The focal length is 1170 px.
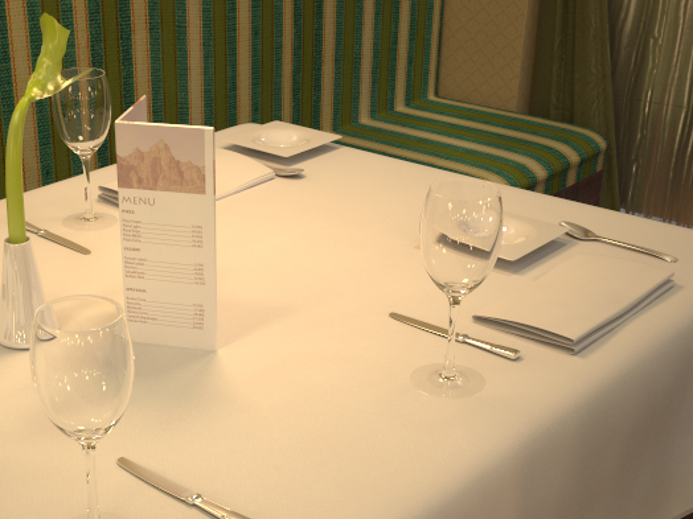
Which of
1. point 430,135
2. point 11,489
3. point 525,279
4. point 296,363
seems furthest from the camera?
point 430,135

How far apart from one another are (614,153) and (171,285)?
108 inches

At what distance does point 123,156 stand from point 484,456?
517mm

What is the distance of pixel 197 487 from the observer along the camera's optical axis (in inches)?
44.1

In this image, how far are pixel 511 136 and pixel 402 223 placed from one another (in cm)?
195

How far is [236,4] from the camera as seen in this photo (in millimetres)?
3195

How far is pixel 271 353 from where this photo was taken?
4.57 ft

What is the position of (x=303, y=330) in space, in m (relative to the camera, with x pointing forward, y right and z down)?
(1.45, -0.05, 0.09)

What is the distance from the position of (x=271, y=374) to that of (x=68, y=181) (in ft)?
2.49

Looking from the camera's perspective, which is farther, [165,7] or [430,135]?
[430,135]

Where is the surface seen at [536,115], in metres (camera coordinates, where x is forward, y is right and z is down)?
(3.99, 0.62, -0.47)

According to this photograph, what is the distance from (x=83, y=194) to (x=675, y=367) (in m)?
0.95

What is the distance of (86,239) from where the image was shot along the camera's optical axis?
171 cm

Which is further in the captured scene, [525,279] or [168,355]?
[525,279]

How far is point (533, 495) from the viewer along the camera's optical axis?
1.26 meters

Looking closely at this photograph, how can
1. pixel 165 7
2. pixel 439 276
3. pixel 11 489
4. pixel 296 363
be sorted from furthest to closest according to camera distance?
1. pixel 165 7
2. pixel 296 363
3. pixel 439 276
4. pixel 11 489

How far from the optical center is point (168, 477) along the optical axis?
3.72ft

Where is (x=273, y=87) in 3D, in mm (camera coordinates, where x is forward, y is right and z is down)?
(3407, -213, -491)

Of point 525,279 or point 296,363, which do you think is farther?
point 525,279

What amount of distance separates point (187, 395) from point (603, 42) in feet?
9.23

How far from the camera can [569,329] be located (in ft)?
4.70

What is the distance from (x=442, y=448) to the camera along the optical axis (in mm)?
1210

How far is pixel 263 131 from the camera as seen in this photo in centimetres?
217
